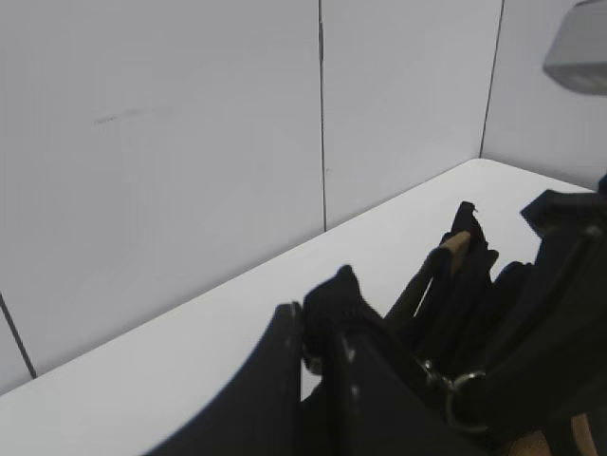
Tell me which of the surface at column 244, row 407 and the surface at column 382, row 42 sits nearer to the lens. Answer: surface at column 244, row 407
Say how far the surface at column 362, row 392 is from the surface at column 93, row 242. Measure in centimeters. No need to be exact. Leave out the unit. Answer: 43
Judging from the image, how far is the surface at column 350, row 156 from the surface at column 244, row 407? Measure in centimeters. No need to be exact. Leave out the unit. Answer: 58
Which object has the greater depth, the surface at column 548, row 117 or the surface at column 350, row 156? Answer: surface at column 548, row 117
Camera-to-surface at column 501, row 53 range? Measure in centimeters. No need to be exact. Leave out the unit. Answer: 77
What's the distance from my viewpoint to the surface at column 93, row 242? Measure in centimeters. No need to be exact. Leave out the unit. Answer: 45
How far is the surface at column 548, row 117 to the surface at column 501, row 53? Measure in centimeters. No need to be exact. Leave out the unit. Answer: 13
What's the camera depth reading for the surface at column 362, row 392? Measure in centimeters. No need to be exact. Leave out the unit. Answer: 8
